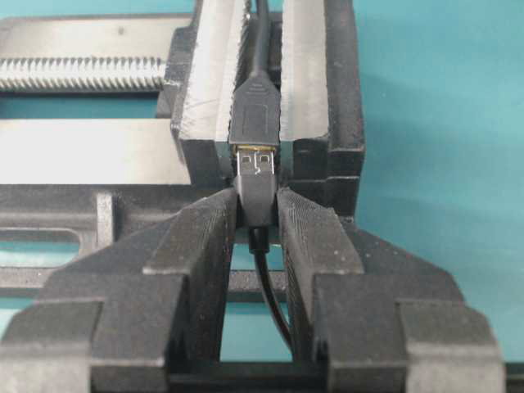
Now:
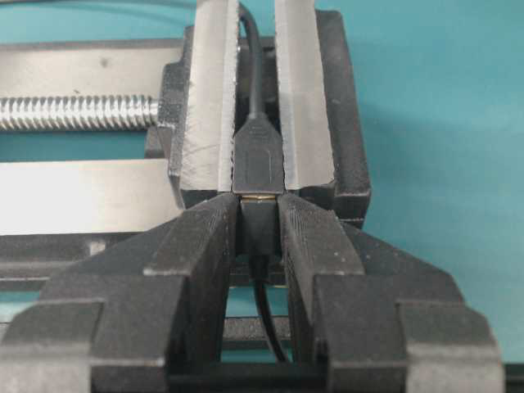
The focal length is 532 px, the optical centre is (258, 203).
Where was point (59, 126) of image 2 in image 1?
[73, 86]
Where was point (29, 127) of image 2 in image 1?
[45, 86]
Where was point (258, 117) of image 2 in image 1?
[259, 75]
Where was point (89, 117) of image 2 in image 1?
[101, 77]
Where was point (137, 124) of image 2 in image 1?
[146, 84]
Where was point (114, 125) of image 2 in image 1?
[125, 86]
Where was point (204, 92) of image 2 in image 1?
[207, 53]
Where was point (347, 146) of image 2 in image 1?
[344, 106]
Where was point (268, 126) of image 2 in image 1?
[268, 83]
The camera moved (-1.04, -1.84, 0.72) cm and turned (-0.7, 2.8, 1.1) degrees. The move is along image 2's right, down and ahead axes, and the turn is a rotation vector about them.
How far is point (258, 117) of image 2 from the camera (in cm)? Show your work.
Same point in image 1: (259, 75)
Lens distortion: small
Corrected for the turn = (259, 75) rotated by (0.7, -2.8, -1.1) degrees = (230, 68)
Shift in y = 68 - 117 = -49 px
Pixels from centre = 68 - 203 = -135 px
Depth = (focal length * move down - pixels from centre * move ahead) / shift = (532 * (-1.84) - (-135) * 0.72) / (-49) = (-978.88 - (-97.2)) / (-49) = -881.68 / (-49) = 18.0 cm
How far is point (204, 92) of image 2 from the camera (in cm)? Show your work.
Same point in image 1: (207, 53)
Lens distortion: small
Corrected for the turn = (207, 53) rotated by (0.7, -2.8, -1.1) degrees = (177, 46)
Shift in y = 46 - 92 = -46 px
Pixels from centre = 46 - 203 = -157 px
Depth = (focal length * move down - pixels from centre * move ahead) / shift = (532 * (-1.84) - (-157) * 0.72) / (-46) = (-978.88 - (-113.04)) / (-46) = -865.84 / (-46) = 18.8 cm
